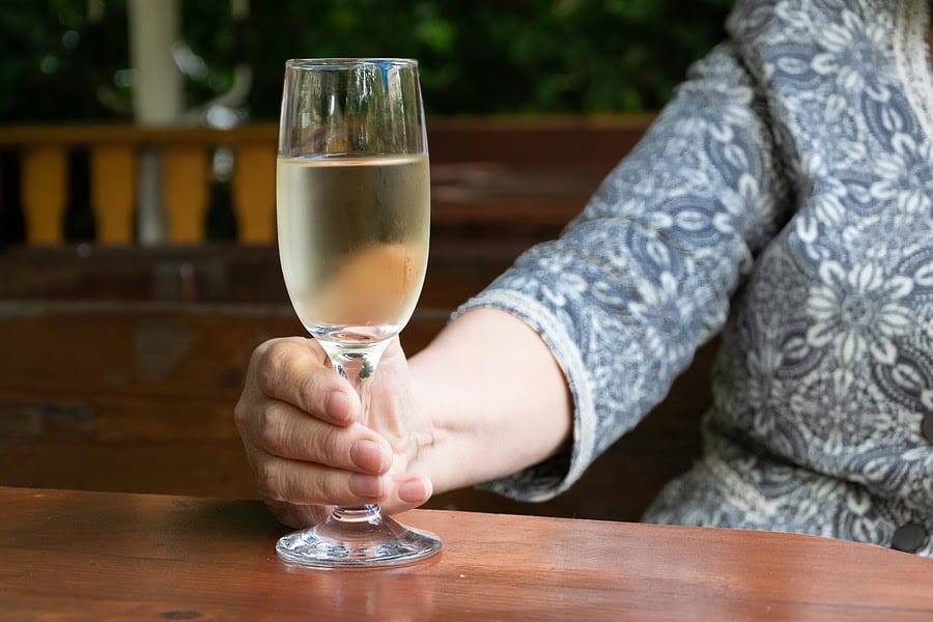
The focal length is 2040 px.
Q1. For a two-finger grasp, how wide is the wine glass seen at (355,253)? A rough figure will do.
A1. 5 centimetres

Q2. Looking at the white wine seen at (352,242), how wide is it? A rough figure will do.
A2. 5 centimetres

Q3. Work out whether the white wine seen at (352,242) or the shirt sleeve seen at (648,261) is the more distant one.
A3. the shirt sleeve

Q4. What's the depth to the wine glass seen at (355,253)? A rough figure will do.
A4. 75 centimetres

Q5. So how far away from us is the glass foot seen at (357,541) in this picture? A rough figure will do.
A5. 77 centimetres

